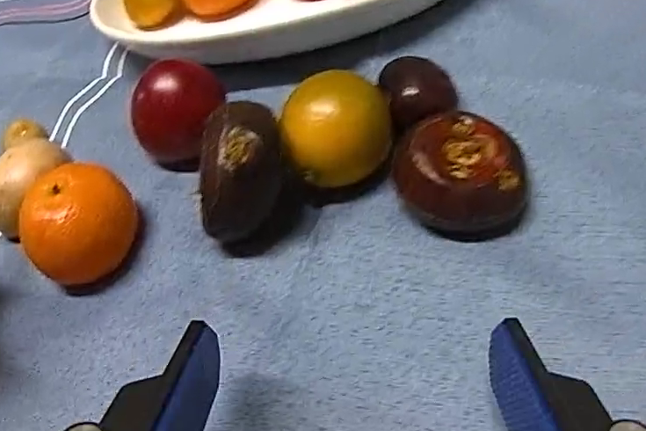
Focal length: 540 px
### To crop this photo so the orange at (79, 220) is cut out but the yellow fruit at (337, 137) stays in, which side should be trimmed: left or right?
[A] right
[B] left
B

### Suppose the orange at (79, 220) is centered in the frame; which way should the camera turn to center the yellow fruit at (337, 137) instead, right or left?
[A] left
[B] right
B

